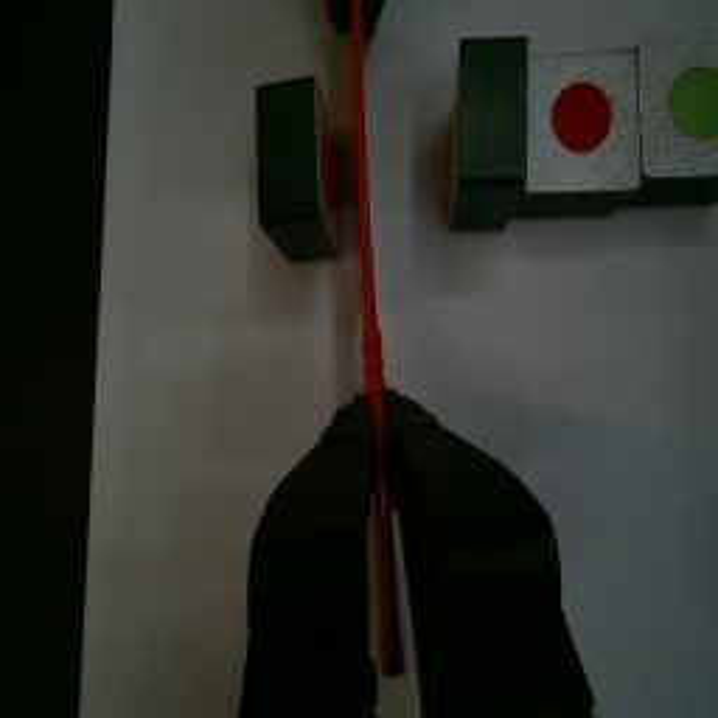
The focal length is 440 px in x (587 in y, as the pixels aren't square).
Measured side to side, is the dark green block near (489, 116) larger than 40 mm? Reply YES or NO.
NO
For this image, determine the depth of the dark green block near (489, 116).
0.116 m
